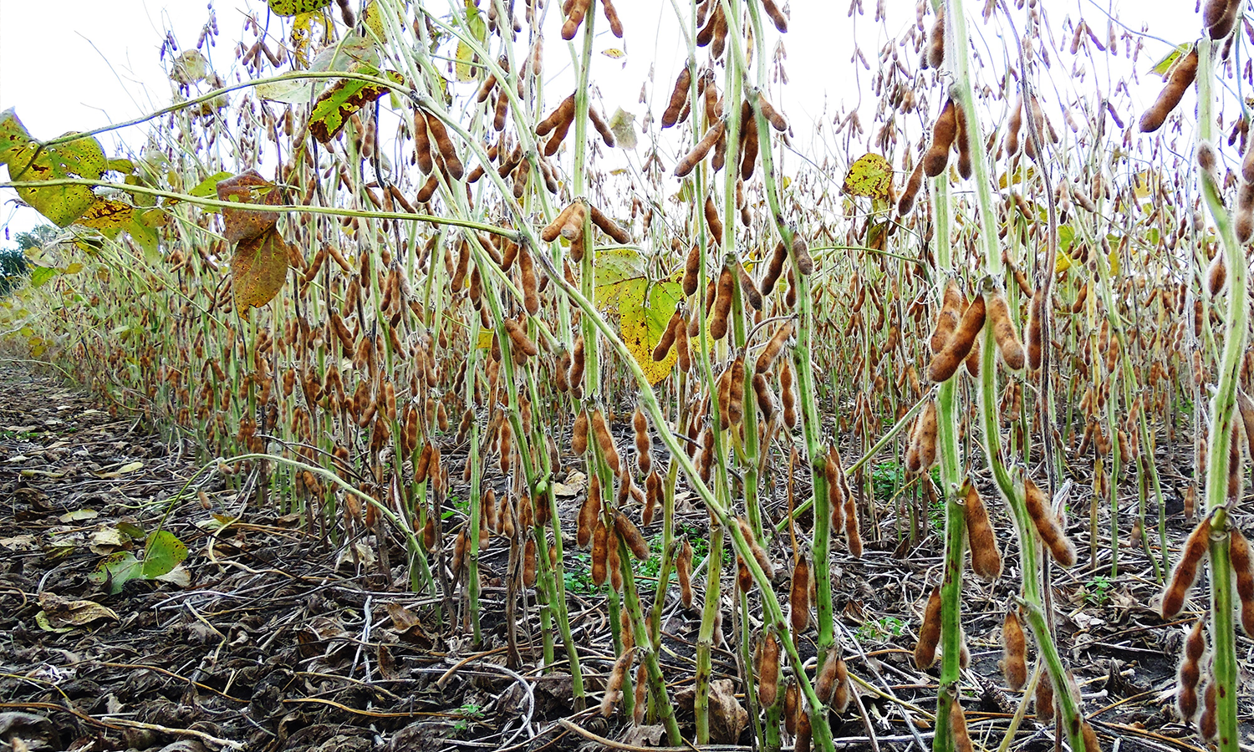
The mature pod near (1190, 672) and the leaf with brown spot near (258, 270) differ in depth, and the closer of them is the mature pod.
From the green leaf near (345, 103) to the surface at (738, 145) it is 26.1cm.
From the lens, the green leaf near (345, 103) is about 62.3cm away.
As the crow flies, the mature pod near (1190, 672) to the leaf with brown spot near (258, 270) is 53.4cm.
